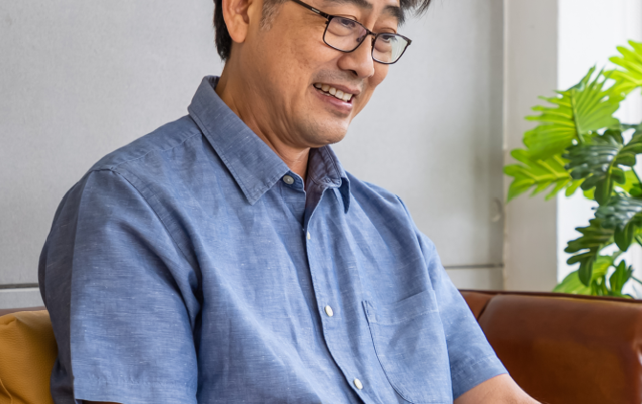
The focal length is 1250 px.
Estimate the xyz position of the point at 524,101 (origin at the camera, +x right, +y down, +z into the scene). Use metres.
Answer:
(0.51, -0.25, 3.14)

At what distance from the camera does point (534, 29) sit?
313 cm

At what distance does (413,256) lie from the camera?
6.37 ft

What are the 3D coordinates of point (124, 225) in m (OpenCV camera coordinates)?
(-0.24, 0.03, 1.60)

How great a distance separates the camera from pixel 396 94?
299 centimetres

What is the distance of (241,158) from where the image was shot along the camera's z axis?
1768 mm

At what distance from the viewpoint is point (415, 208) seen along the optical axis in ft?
9.93

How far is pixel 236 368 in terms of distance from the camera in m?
1.60

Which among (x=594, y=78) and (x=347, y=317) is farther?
(x=594, y=78)

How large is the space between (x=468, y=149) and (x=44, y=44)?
3.68 feet

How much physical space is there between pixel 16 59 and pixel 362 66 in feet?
2.77

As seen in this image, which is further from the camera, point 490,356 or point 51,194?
point 51,194

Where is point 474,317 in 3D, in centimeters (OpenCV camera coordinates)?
(25, 19, 206)

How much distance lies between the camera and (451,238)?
3085 millimetres

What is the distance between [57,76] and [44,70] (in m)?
0.03

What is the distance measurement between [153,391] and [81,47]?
45.8 inches

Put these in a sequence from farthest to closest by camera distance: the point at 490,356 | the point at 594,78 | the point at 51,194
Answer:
1. the point at 594,78
2. the point at 51,194
3. the point at 490,356

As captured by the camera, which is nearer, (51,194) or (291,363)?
(291,363)

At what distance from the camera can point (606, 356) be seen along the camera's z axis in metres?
1.99

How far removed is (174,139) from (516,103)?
158cm

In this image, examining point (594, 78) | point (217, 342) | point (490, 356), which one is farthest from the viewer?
point (594, 78)

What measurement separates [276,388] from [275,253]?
209mm

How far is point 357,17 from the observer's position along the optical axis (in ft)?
6.08
